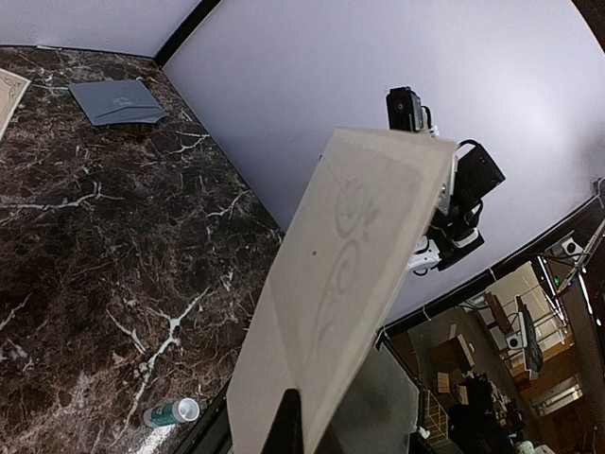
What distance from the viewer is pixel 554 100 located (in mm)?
537

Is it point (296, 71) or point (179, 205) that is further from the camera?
point (296, 71)

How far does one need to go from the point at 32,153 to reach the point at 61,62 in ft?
0.873

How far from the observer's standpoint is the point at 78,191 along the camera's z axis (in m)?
0.392

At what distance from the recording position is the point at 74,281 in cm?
32.5

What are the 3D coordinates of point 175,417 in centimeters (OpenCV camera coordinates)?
(-11.4, 18.0, 25.9)

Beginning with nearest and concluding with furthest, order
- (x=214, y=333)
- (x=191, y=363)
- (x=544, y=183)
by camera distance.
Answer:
(x=191, y=363)
(x=214, y=333)
(x=544, y=183)

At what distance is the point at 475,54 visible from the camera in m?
0.576

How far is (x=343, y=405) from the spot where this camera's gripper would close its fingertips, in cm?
57.3

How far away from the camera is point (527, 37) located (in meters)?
0.513

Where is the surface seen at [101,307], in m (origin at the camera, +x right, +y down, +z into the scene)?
(-0.234, 0.096, 0.338)

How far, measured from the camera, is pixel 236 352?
1.528 ft

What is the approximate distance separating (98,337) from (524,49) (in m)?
0.938

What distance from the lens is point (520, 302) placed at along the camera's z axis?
0.590 m

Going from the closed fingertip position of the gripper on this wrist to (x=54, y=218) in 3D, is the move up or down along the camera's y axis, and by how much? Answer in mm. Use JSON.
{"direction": "up", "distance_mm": 67}

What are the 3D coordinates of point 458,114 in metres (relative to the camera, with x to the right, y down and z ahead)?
(0.368, -0.253, 0.633)

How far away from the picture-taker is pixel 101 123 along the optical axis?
0.488 metres

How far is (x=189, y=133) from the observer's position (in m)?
0.697

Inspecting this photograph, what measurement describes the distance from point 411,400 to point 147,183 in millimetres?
862

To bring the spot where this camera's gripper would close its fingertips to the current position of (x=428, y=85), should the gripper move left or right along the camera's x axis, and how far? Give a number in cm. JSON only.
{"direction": "right", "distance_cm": 29.8}

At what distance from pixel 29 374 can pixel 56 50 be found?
0.603 m

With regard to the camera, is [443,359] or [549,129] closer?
[549,129]

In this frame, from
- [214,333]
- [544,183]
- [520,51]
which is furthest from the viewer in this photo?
[544,183]

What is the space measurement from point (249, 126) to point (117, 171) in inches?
16.37

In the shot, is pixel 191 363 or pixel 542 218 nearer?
pixel 191 363

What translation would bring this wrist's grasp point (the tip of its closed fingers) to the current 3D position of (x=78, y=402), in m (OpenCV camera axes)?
(-0.226, 0.127, 0.159)

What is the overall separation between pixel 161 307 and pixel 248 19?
0.724 metres
